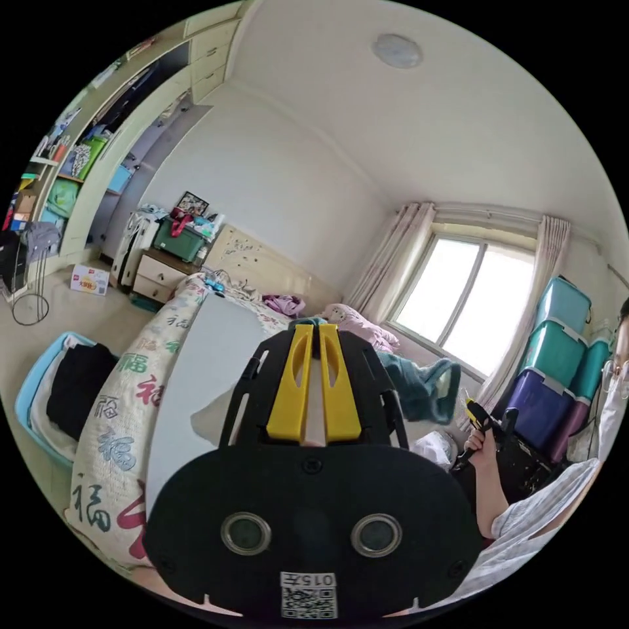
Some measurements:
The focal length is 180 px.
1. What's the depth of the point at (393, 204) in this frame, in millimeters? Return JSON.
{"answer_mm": 3208}
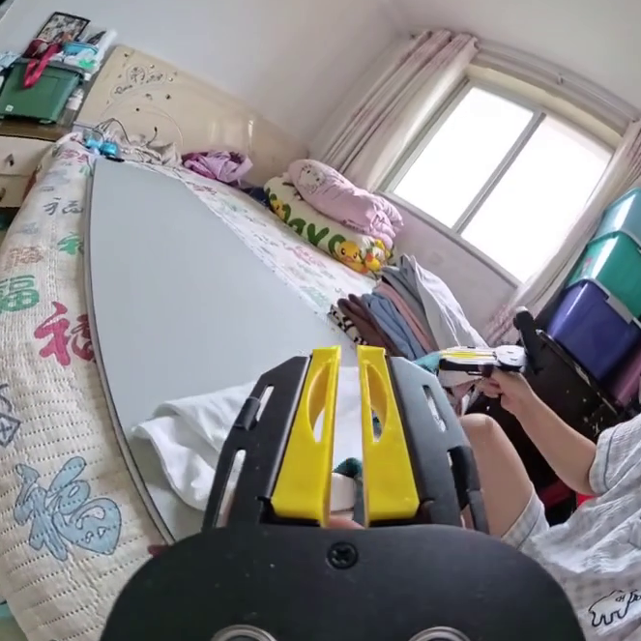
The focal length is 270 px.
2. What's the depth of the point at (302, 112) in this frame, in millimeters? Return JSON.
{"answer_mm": 2578}
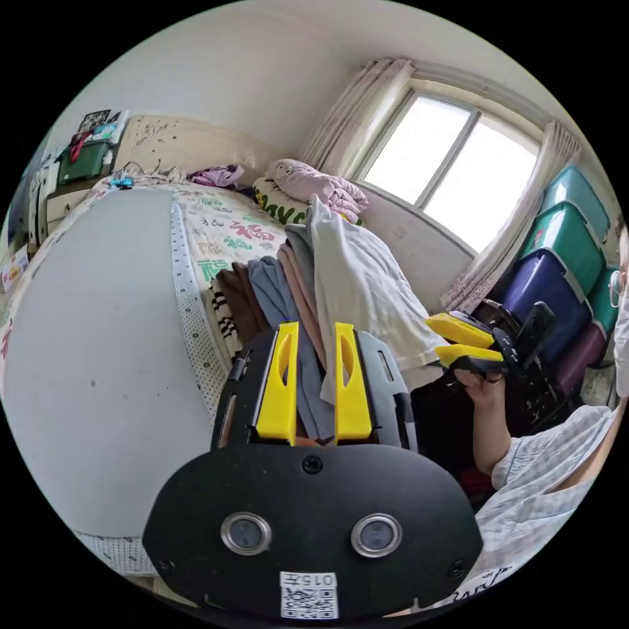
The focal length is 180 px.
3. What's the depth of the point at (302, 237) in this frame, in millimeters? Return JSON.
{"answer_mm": 466}
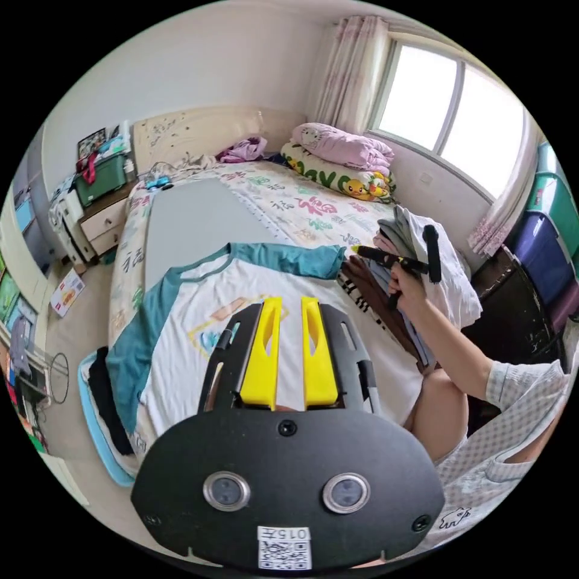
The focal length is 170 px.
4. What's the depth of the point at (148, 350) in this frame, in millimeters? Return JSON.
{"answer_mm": 351}
